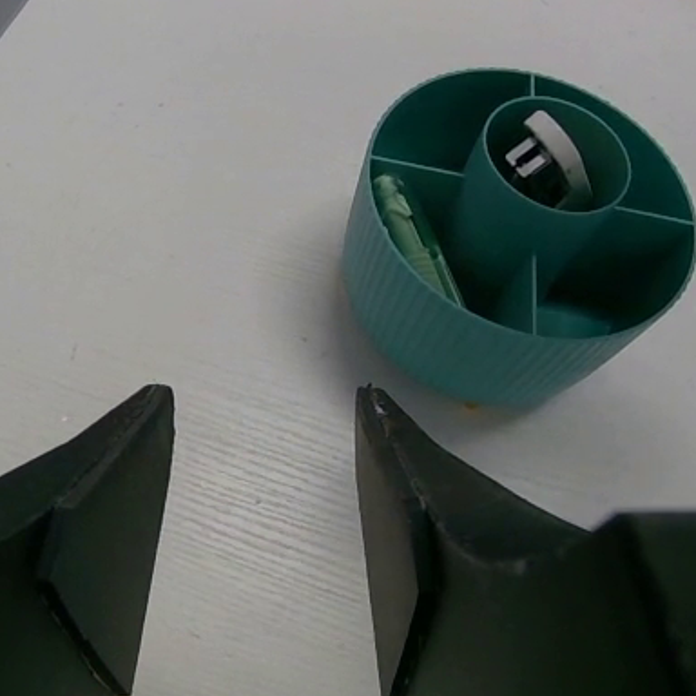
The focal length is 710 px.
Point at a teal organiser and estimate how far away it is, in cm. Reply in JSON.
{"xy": [629, 267], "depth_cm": 33.7}
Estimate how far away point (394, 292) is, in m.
0.305
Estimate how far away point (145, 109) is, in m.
0.432
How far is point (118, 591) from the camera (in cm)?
10.8
